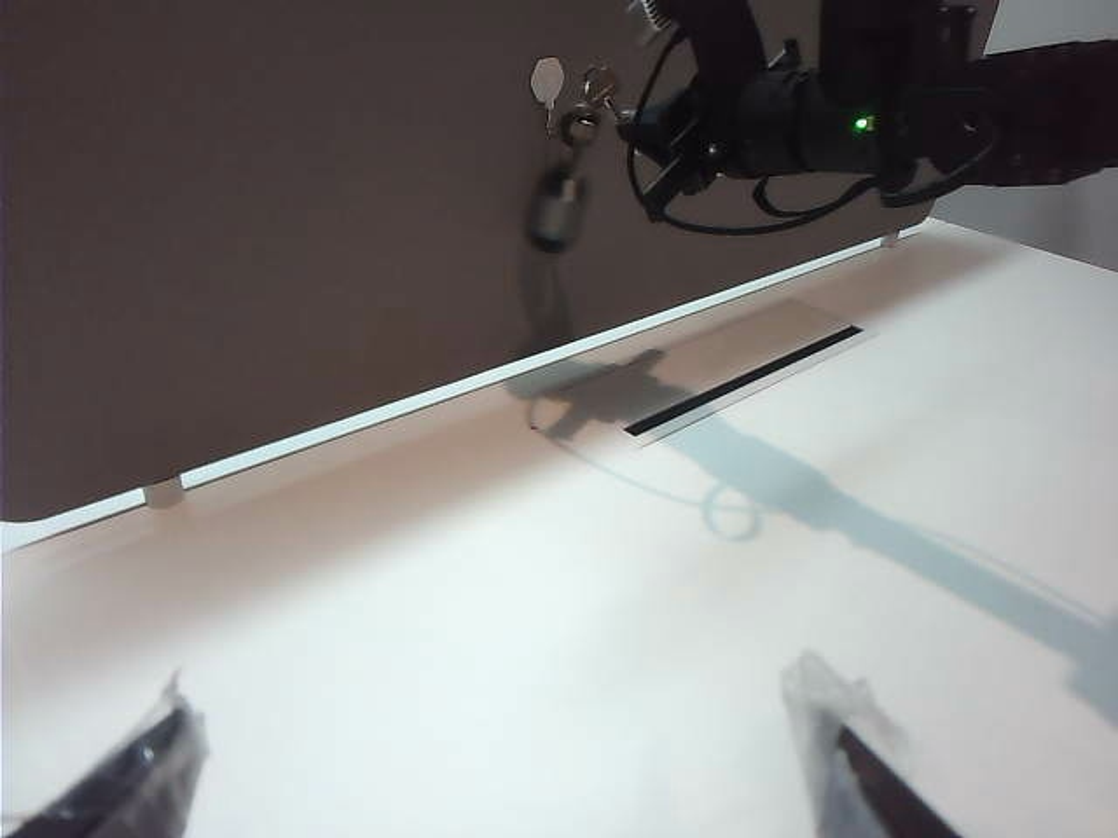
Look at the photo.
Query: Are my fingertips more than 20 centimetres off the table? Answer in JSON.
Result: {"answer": true}
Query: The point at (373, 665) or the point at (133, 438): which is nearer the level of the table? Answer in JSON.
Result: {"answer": "point at (373, 665)"}
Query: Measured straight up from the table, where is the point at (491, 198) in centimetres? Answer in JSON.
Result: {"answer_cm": 17.2}
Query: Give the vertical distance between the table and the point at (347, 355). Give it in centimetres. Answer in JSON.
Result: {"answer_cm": 7.5}
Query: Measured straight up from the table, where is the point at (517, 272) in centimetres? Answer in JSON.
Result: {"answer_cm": 10.6}
